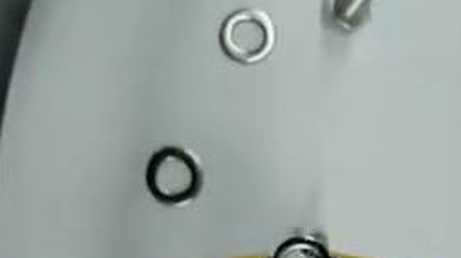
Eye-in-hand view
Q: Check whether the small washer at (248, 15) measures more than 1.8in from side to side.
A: nope
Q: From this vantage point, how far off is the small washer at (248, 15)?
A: ~24.2cm
